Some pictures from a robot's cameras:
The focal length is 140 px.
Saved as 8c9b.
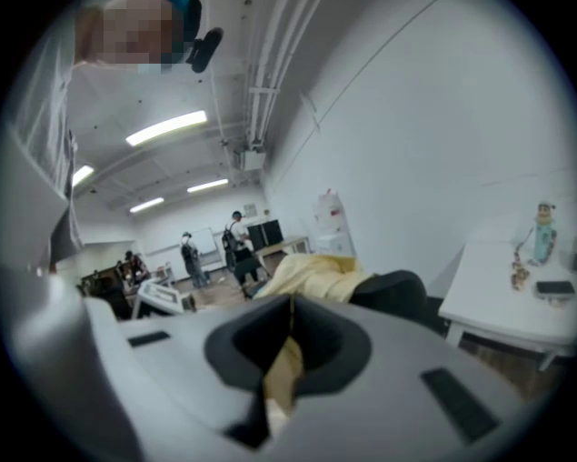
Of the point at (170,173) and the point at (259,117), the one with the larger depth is the point at (170,173).
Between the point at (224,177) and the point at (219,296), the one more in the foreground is the point at (219,296).
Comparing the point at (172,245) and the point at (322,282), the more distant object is the point at (172,245).
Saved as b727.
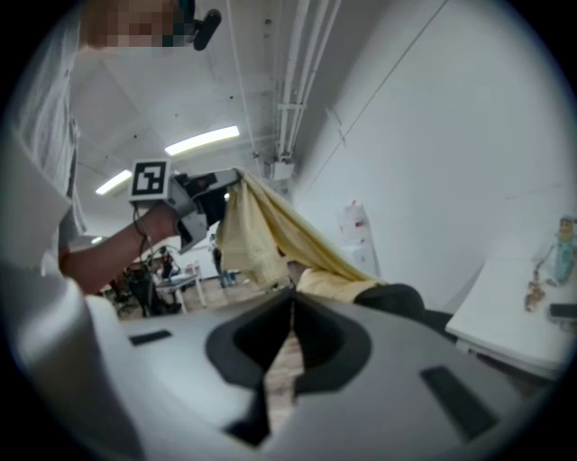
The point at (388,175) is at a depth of 98 cm.
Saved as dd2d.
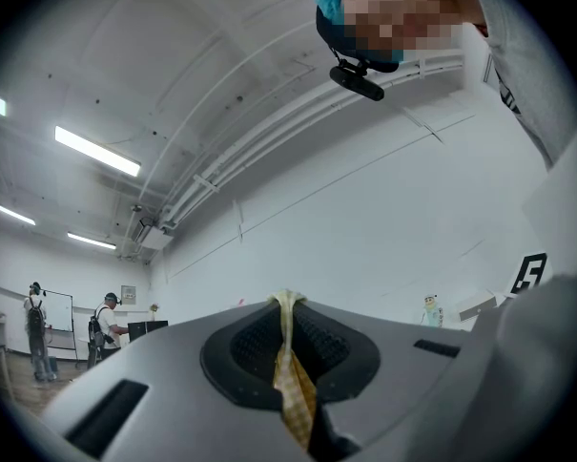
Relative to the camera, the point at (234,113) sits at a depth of 170 cm.
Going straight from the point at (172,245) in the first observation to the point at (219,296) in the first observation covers 314 cm.
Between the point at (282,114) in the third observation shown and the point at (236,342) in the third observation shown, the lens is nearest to the point at (236,342) in the third observation shown.
